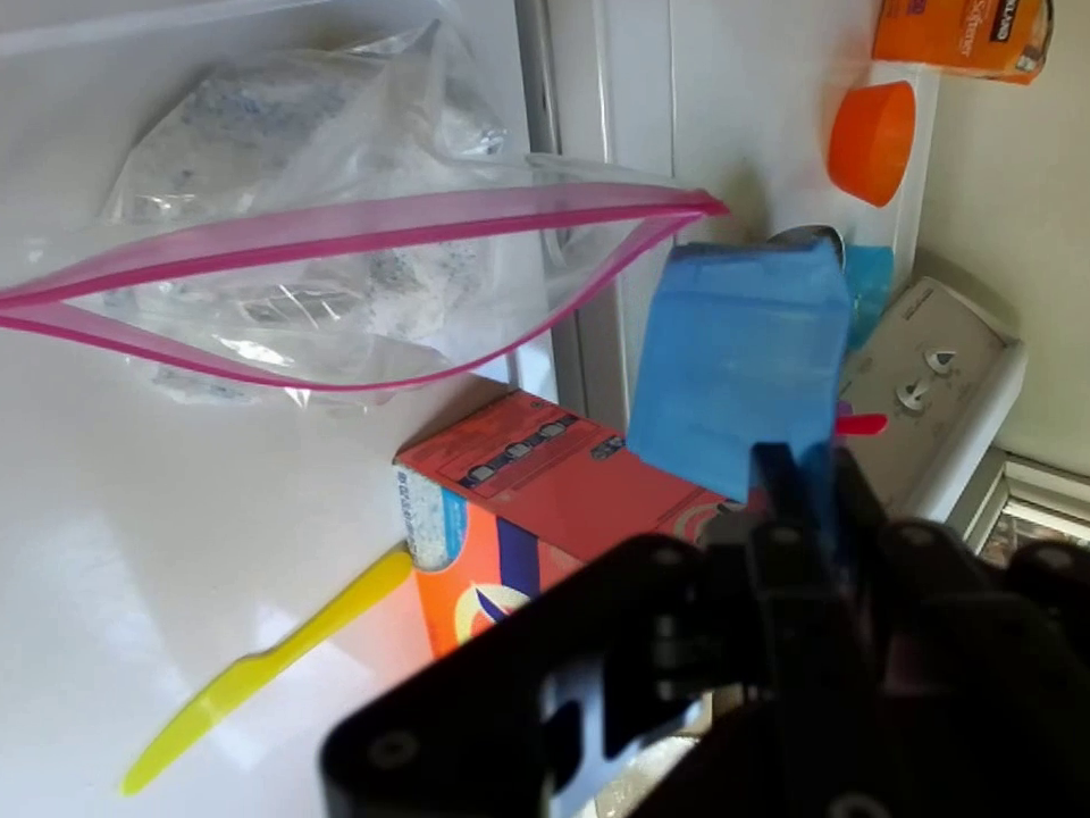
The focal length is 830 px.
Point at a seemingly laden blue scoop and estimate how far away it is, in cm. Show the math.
Pixel: (747, 353)
Opposite edges: (720, 495), (764, 242)
Apparent size = sqrt((764 - 720)^2 + (495 - 242)^2) = 257 px
True size ≈ 5.7 cm
Depth = focal length * true size / apparent size = 830 * 5.7 / 257 = 18.4 cm
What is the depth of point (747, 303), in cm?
18.3
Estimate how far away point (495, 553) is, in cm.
43.4
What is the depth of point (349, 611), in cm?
47.1
